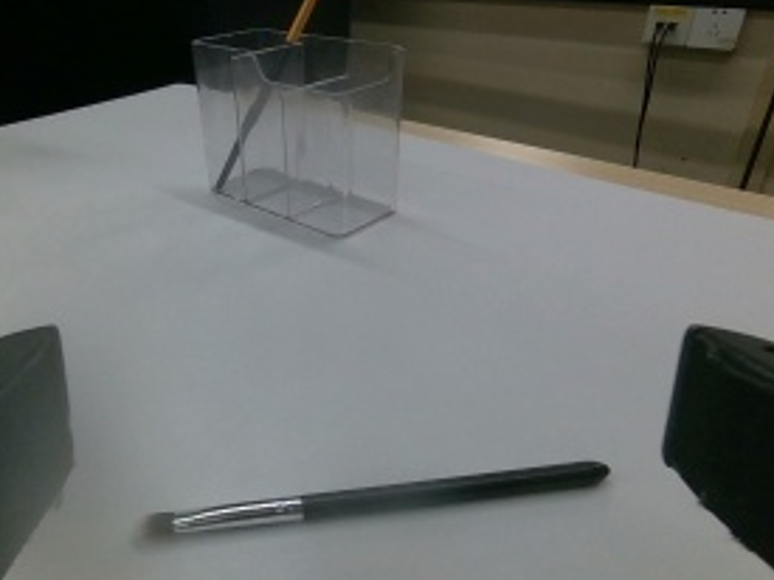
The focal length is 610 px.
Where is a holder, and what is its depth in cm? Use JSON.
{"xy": [305, 128], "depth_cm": 33.9}
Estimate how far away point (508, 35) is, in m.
1.488
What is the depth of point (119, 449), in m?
0.224
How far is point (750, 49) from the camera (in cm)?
122.1
